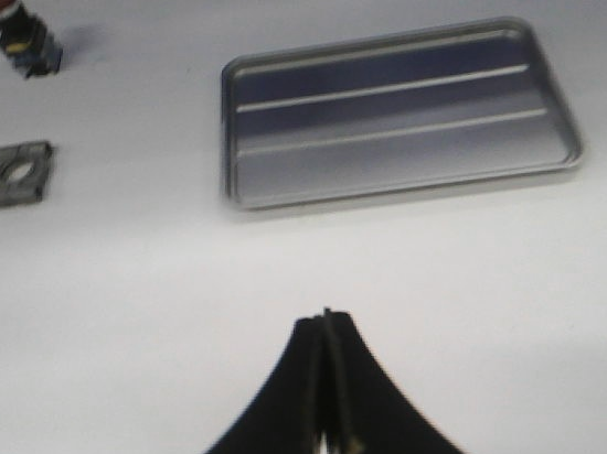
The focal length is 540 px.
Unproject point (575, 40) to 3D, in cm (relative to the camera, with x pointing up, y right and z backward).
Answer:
(13.9, 20.2, -39.9)

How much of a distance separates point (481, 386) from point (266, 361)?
0.375 feet

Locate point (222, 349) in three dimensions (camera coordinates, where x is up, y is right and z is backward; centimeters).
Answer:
(-6.9, -4.6, -31.2)

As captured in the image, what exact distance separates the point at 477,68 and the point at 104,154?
28.1 centimetres

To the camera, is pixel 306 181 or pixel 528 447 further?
pixel 306 181

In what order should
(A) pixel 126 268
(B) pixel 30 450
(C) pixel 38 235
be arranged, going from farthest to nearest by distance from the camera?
(C) pixel 38 235 → (A) pixel 126 268 → (B) pixel 30 450

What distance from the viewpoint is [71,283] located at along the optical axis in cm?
34.9

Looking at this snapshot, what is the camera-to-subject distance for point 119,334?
0.326 meters

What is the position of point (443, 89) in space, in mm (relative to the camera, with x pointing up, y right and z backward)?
(99, 101, -388)

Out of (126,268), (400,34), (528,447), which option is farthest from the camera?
(400,34)

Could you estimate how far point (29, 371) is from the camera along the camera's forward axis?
0.322 m

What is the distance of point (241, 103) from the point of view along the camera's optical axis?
410 millimetres

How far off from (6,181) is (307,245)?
8.74 inches

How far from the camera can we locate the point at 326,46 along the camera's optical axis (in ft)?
1.379

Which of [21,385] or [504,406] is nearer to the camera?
[504,406]

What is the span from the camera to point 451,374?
28.6cm

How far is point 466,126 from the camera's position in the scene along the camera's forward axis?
1.211 ft

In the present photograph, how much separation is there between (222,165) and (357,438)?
31.9cm

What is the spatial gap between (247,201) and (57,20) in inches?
11.39

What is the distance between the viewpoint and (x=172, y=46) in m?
0.458

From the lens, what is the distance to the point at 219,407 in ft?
0.970

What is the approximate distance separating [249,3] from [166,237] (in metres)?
0.238

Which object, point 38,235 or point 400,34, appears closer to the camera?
point 38,235
